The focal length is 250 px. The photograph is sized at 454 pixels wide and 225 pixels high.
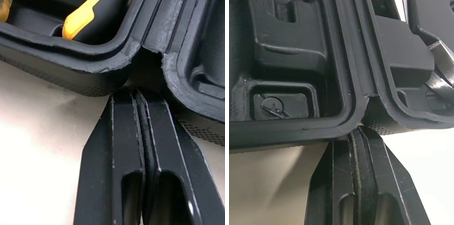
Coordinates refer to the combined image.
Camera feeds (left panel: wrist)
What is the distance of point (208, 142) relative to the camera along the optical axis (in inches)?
3.62

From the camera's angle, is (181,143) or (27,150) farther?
(27,150)

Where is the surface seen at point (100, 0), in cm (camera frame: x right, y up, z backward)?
(-0.4, 4.0, -8.5)

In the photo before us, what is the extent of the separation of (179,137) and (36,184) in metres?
0.059

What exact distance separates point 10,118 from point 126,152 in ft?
0.211

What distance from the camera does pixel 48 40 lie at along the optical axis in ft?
0.231

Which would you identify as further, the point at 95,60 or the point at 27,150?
the point at 27,150

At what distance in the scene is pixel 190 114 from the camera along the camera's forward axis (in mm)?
70

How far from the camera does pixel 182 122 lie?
0.257 ft

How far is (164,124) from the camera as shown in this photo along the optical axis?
0.065 m

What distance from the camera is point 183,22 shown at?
80 mm

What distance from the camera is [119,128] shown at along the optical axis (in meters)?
0.064

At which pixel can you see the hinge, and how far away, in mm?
(164,17), 79 mm

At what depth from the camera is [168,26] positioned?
0.078 m

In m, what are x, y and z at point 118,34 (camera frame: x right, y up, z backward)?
(0.002, 0.024, -0.073)

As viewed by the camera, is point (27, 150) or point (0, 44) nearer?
point (0, 44)

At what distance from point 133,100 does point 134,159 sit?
0.82 inches

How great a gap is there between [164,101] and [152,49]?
1.7 centimetres
